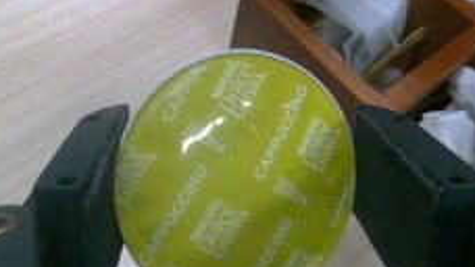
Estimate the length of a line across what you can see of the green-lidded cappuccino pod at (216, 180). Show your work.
True span ≈ 4.6 cm
Endpoints: (117, 180), (353, 180)
Apparent span = 353 - 117 = 236 px
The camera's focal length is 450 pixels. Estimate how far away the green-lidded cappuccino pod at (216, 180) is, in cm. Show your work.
Distance = focal length * true span / apparent span = 450 * 4.6 / 236 = 8.8 cm
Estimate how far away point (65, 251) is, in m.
0.07
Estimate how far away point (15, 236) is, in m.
0.06
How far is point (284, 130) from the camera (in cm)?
8.5
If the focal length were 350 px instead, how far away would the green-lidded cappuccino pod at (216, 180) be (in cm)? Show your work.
Distance = focal length * true span / apparent span = 350 * 4.6 / 236 = 6.8 cm
